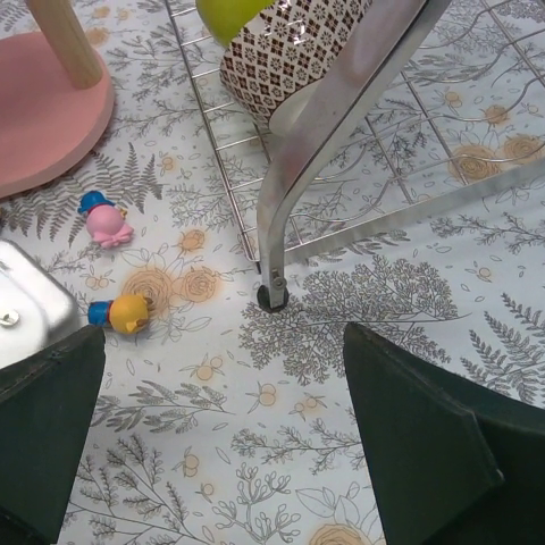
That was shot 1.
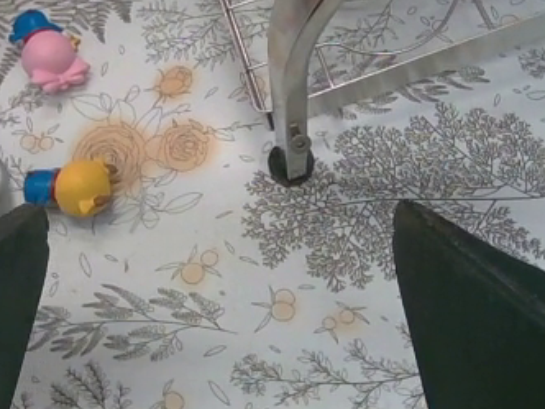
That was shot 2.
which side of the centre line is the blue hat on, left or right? Left.
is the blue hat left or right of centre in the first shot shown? Left.
